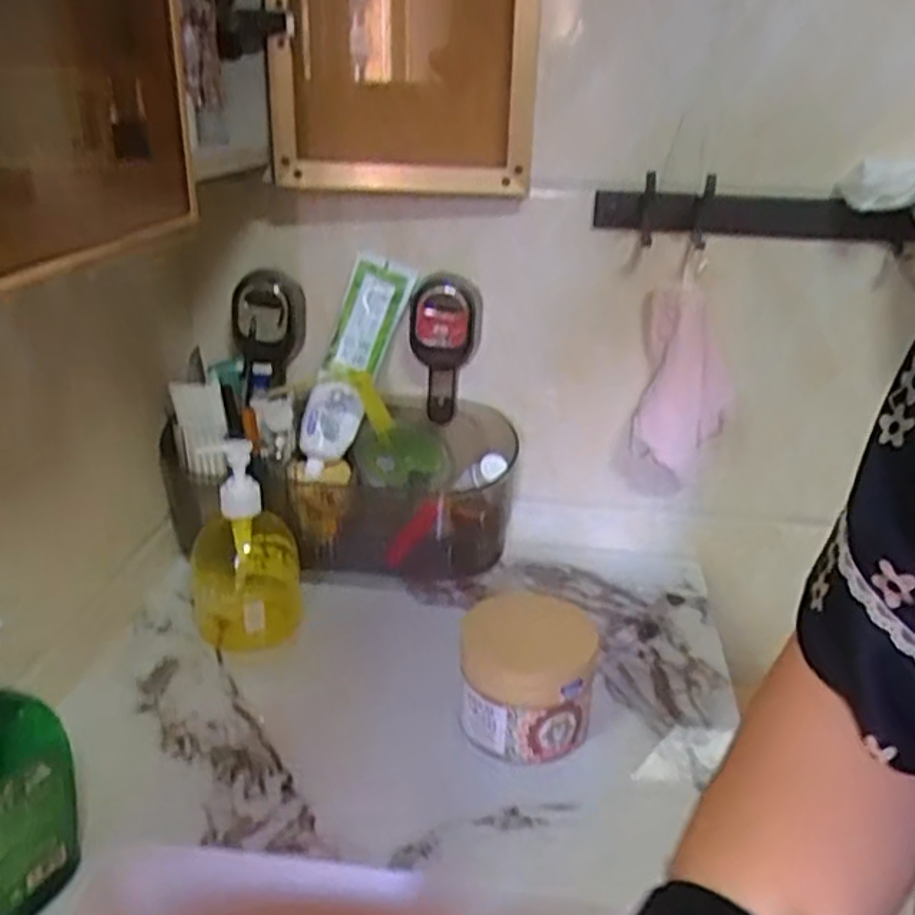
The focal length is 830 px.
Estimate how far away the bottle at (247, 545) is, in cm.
68.2
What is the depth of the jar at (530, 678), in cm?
58.7
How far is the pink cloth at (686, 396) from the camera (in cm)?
72.8
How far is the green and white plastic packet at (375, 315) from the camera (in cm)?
74.0
